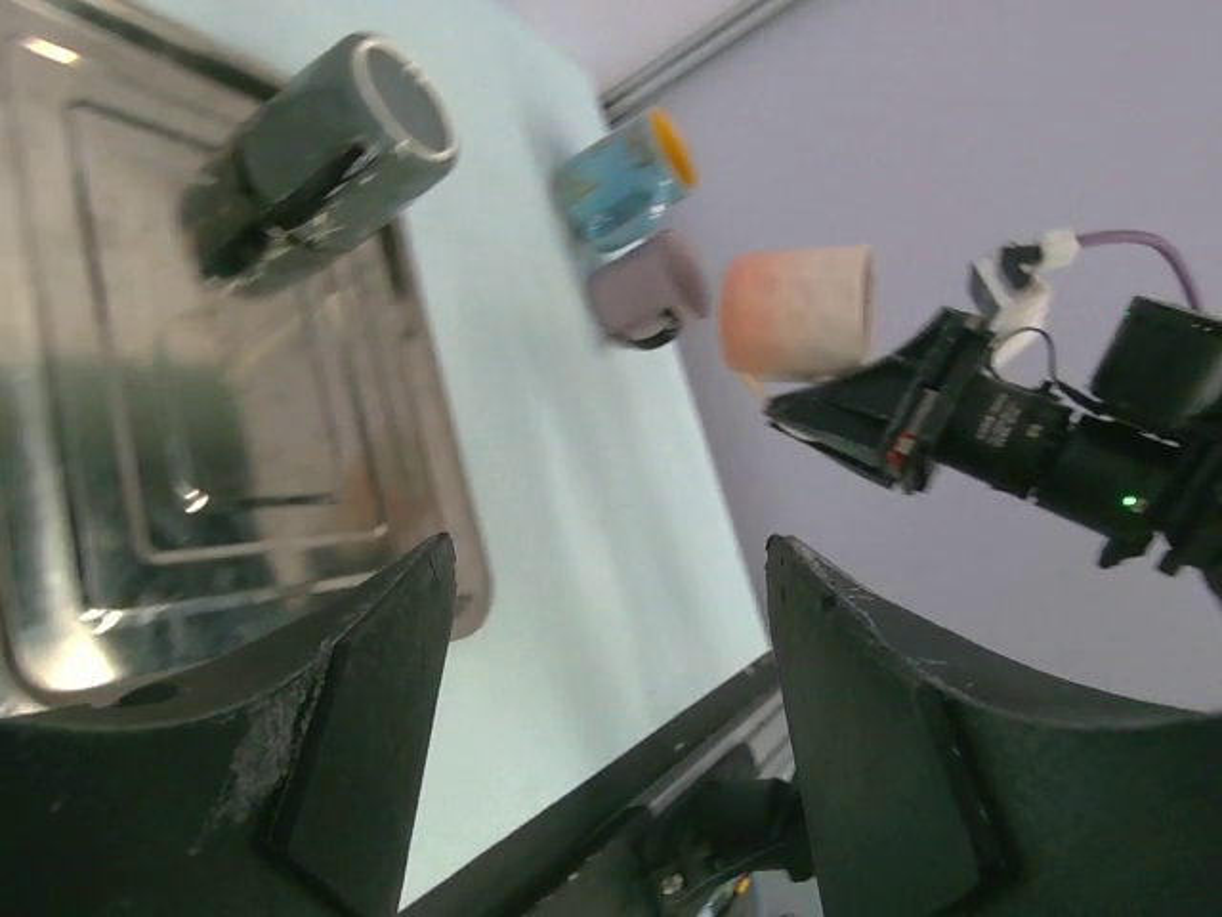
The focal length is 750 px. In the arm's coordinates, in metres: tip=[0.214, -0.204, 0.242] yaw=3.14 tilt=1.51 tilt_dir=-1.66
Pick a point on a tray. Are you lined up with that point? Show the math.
Tray: pixel (218, 457)
Where the gripper would land if lowered vertically: (80, 729)
Gap right in the picture ≈ 0.014 m
Gap up in the picture ≈ 0.124 m
Picture right, in the arm's axes = (cos(yaw), sin(yaw)) = (cos(3.14), sin(3.14)) = (-1.000, 0.002)
Picture up, in the arm's axes = (-sin(yaw), cos(yaw)) = (-0.002, -1.000)
Move = gap right × picture right + gap up × picture up = 0.014 × (-1.000, 0.002) + 0.124 × (-0.002, -1.000) = (-0.014, -0.124) m
New position = tip + move = (0.214, -0.204) + (-0.014, -0.124) = (0.200, -0.328) m
Length of the move = √((-0.014)² + (-0.124)²) = 0.125 m
Lined up (within 0.02 m)? 0.125 ≥ 0.02, so no
